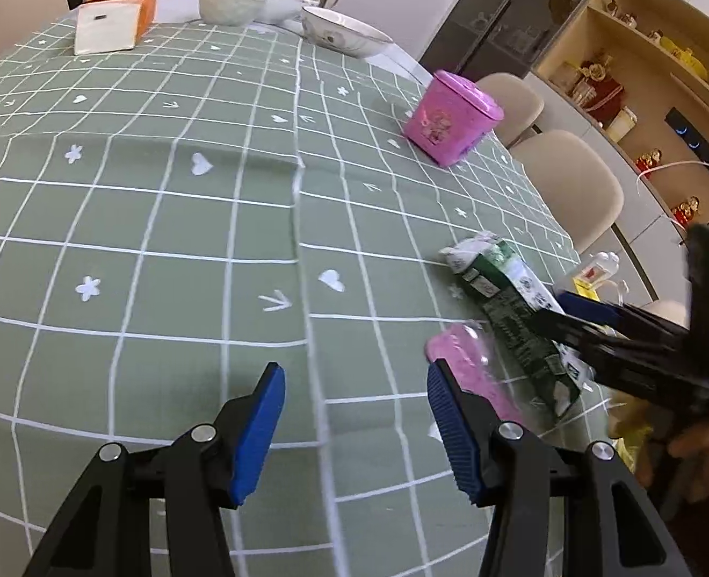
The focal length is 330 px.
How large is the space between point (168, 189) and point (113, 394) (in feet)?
0.416

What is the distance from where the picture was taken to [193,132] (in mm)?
213

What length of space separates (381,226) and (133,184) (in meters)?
0.176

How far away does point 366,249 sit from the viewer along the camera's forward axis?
22.0cm

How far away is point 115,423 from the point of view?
0.103 meters

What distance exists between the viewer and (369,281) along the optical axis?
20.5 centimetres

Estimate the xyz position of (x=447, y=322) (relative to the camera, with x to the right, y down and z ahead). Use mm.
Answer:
(63, 23, 216)

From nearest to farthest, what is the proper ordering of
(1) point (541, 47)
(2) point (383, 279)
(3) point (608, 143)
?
(2) point (383, 279)
(3) point (608, 143)
(1) point (541, 47)

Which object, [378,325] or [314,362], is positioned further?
[378,325]

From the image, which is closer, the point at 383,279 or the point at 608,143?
the point at 383,279

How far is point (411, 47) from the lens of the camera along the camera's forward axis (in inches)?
63.83

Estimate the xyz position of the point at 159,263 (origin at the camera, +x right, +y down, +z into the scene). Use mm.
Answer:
(-101, -13, 150)

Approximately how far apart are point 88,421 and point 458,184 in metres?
0.377

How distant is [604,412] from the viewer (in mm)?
246

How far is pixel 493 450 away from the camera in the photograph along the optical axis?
71mm

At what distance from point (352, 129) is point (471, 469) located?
31.6 cm

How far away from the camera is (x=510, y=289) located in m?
0.216

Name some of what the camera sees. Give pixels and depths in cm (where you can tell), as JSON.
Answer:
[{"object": "crumpled pink wrapper", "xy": [467, 367], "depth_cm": 20.1}, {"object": "orange tissue box", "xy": [111, 17]}]
